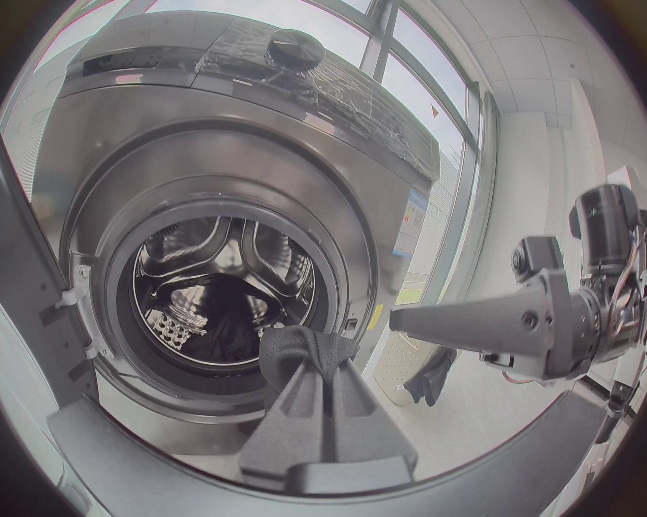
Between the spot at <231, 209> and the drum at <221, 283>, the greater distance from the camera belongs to the drum at <221, 283>.
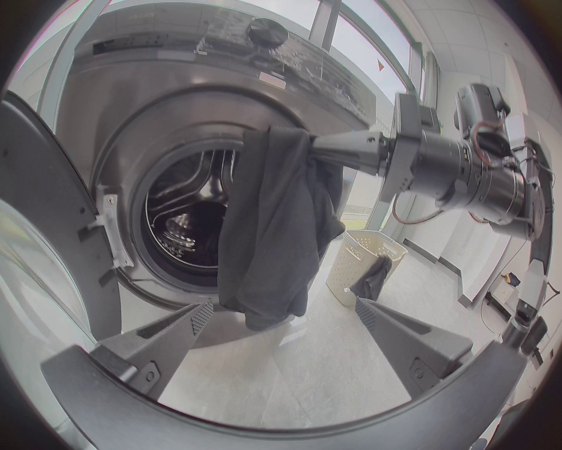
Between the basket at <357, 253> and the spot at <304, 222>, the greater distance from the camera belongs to the basket at <357, 253>.
